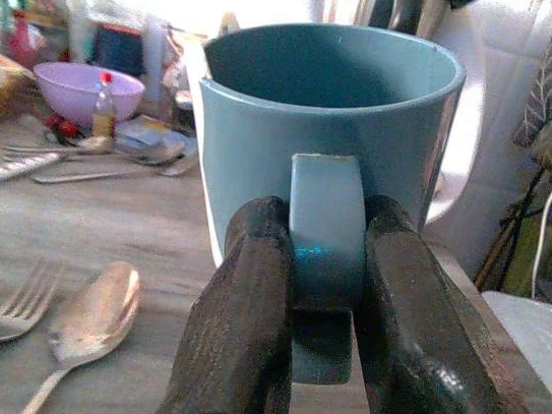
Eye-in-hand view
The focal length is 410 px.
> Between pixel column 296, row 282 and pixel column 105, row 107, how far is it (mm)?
517 millimeters.
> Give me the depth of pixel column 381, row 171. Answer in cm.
9.5 centimeters.
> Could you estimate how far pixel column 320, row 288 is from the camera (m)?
0.075 meters.
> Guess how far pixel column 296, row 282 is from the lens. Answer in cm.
7.5 centimeters.
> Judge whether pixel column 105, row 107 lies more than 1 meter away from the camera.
Nope.
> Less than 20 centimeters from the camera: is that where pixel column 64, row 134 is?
Nope.
